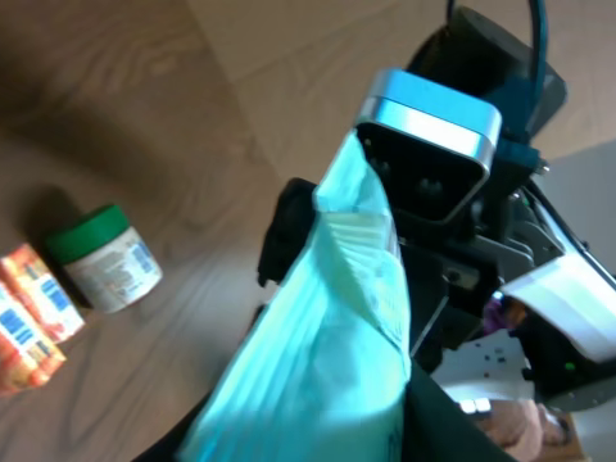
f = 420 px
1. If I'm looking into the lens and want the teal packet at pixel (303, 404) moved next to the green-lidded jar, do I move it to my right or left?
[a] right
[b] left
a
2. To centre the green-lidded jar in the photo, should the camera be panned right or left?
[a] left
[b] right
a
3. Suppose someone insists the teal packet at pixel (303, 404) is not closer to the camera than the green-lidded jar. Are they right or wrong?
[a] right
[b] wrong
b
